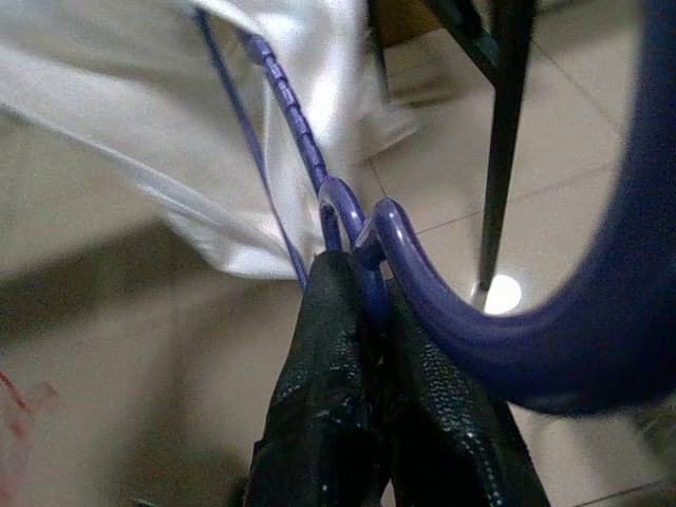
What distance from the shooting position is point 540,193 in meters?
0.880

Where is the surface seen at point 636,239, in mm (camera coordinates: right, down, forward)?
(37, -1, 51)

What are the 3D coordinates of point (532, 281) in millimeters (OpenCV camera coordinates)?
(372, 57, 794)

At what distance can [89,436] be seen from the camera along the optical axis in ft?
2.880

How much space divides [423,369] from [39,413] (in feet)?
3.748

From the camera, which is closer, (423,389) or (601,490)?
(423,389)

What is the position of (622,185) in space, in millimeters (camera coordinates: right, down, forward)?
(38, -9, 56)

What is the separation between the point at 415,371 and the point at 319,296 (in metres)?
0.021

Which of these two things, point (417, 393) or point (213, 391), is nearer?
point (417, 393)

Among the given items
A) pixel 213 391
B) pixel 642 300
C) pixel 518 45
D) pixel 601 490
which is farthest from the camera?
pixel 213 391

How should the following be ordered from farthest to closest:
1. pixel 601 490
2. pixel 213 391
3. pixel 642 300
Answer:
pixel 213 391
pixel 601 490
pixel 642 300

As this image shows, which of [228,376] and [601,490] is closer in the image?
[601,490]

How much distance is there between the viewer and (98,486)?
82.9 centimetres

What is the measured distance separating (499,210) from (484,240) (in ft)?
0.257

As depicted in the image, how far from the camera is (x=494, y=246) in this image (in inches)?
27.54

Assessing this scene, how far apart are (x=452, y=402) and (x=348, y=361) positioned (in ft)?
0.054

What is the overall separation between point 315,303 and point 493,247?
0.682 m

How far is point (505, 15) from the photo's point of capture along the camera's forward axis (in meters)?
0.395

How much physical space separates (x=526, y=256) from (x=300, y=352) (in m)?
0.845

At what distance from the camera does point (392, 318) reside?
0.234ft

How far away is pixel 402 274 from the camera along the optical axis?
0.215ft

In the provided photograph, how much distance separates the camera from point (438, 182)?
952 mm

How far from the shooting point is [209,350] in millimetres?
898
